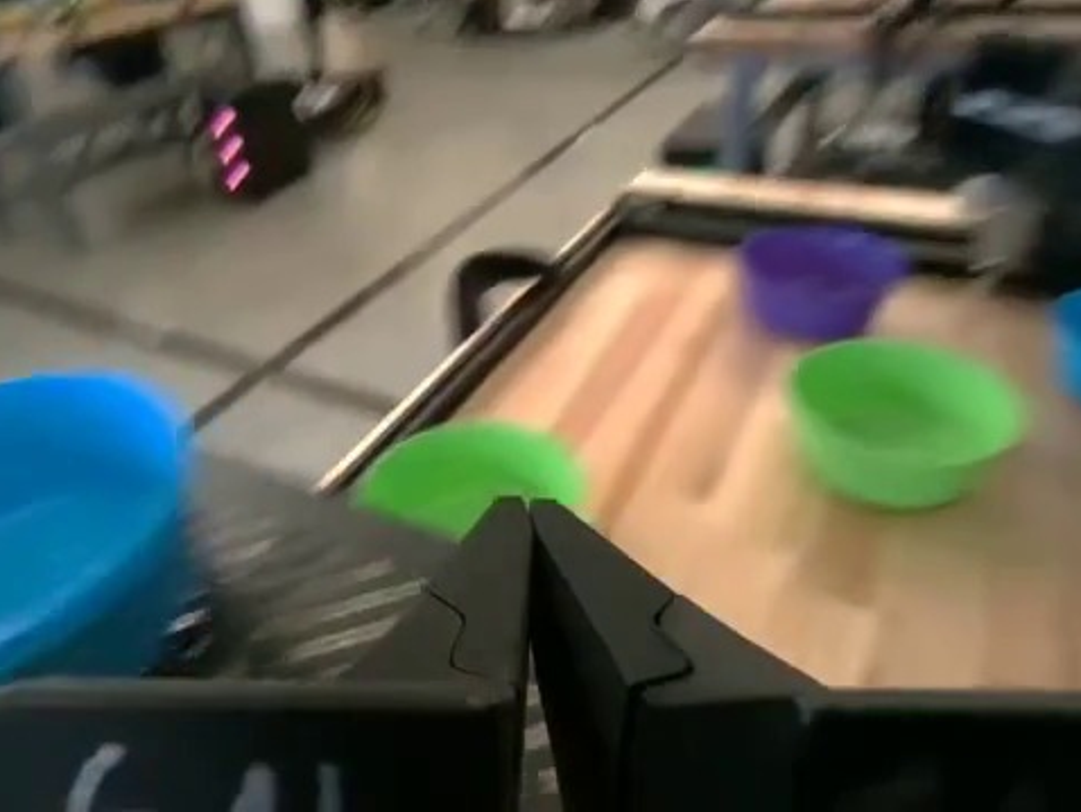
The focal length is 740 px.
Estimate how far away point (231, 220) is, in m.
3.501
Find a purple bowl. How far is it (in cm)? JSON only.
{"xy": [819, 270], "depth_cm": 60.0}
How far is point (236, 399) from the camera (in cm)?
225.5
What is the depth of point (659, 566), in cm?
40.4
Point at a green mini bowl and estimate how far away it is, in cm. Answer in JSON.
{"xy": [905, 415], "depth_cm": 47.1}
